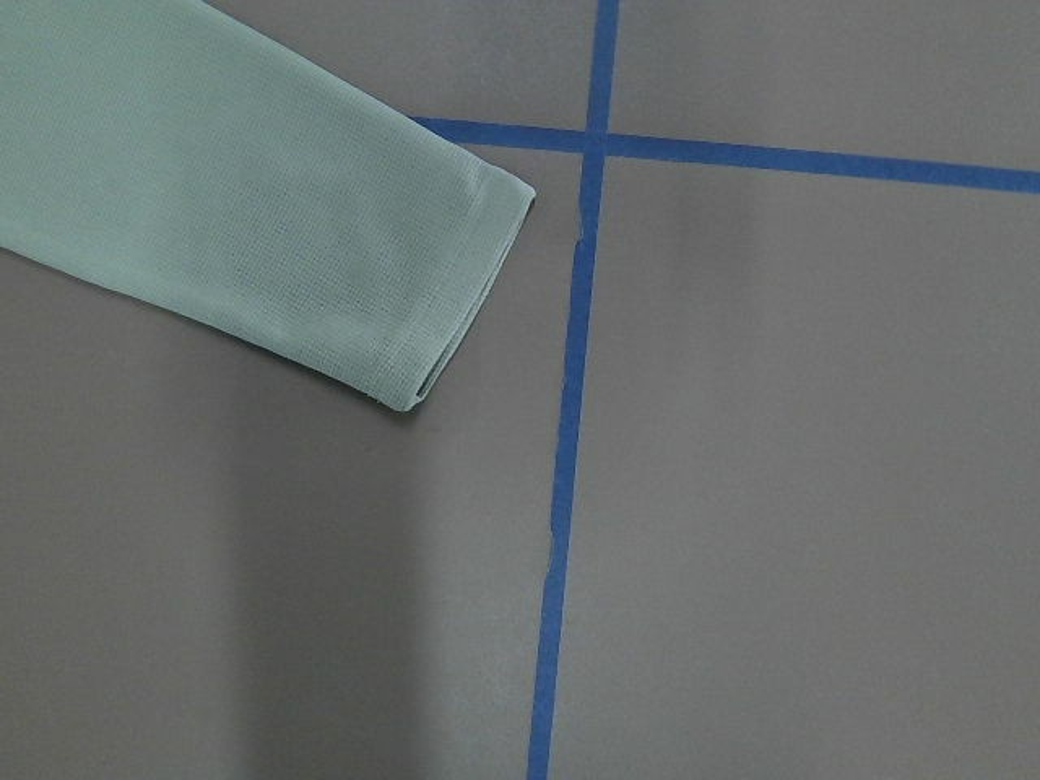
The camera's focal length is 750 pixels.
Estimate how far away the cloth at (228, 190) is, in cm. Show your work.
Actual span ≈ 13.0 cm
Opposite edges: (179, 311), (287, 49)
Span in the image = sqrt((287 - 179)^2 + (311 - 49)^2) = 283 px
Distance from the camera = focal length * actual span / span in the image = 750 * 13.0 / 283 = 34.5 cm
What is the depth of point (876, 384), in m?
0.355
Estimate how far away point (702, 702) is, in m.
0.361
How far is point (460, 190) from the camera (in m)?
0.347
